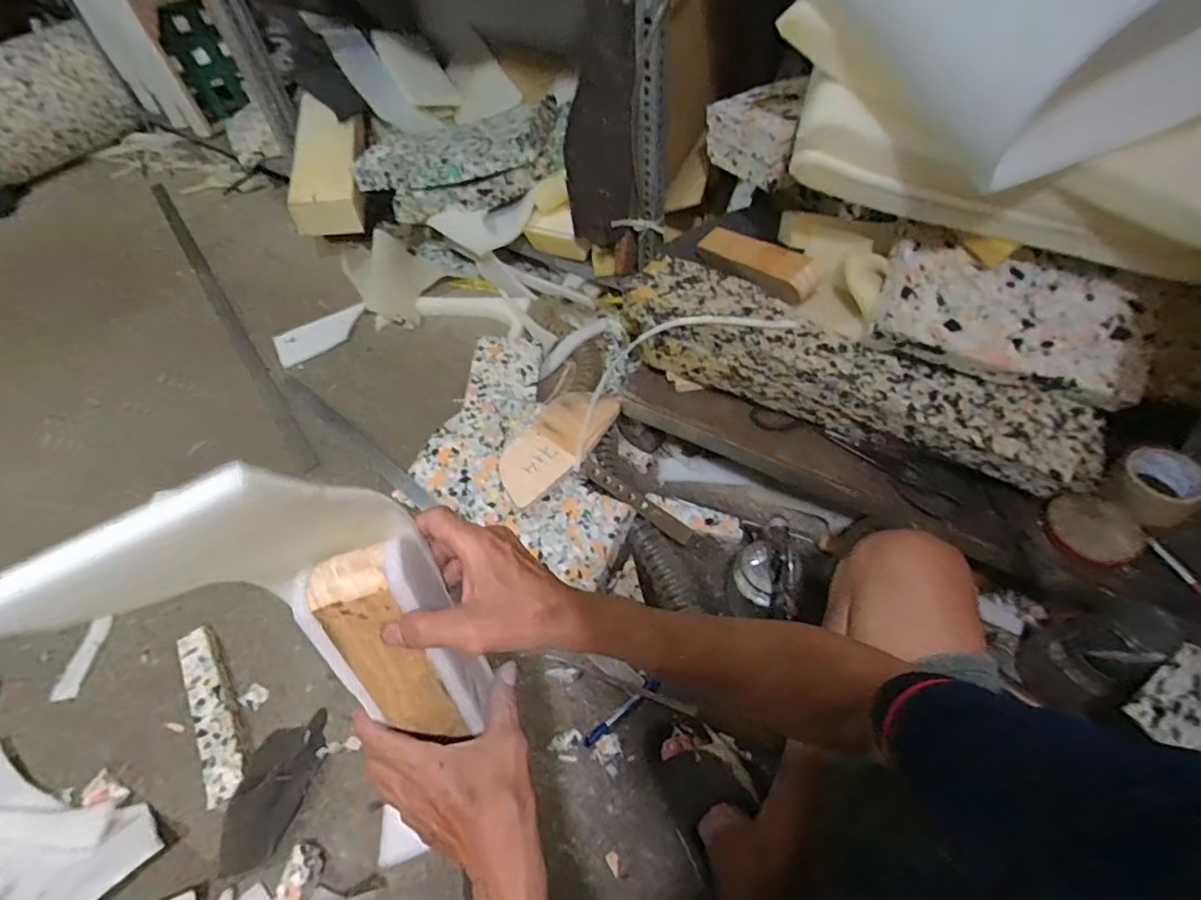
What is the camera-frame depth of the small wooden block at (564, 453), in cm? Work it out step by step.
Edges: (511, 501), (615, 397)
True size parallel to the image plane ~ 26.2 cm
Size in pixels = sqrt((615 - 511)**2 + (501 - 397)**2) = 147 px
Focal length ~ 580 px
Depth = focal length * true size / size in pixels = 580 * 26.2 / 147 = 103.4 cm
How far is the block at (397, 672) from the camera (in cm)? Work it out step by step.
Edges: (340, 554), (426, 737)
True size parallel to the image plane ~ 13.8 cm
Size in pixels = sqrt((426 - 340)**2 + (737 - 554)**2) = 202 px
Depth = focal length * true size / size in pixels = 580 * 13.8 / 202 = 39.6 cm
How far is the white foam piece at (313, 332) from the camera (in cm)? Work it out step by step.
Edges: (274, 348), (366, 310)
True size parallel to the image plane ~ 23.8 cm
Size in pixels = sqrt((366 - 274)**2 + (348 - 310)**2) = 100 px
Depth = focal length * true size / size in pixels = 580 * 23.8 / 100 = 138.0 cm
